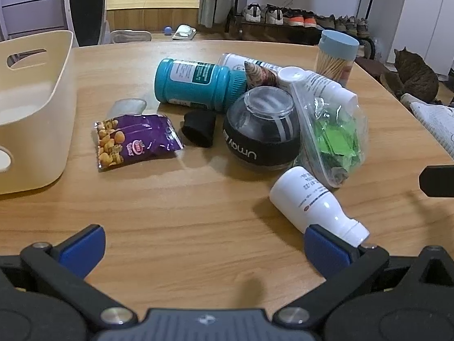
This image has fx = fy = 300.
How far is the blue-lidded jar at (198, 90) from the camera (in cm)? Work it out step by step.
Real size: about 4.6 cm
Endpoints: (196, 107), (204, 62)
Size in the image = sqrt((204 - 196)^2 + (107 - 62)^2) = 46 px
Depth = focal length * real size / size in the image = 300 * 4.6 / 46 = 30.0 cm
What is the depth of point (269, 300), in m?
0.169
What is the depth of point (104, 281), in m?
0.170
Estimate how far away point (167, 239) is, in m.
0.199
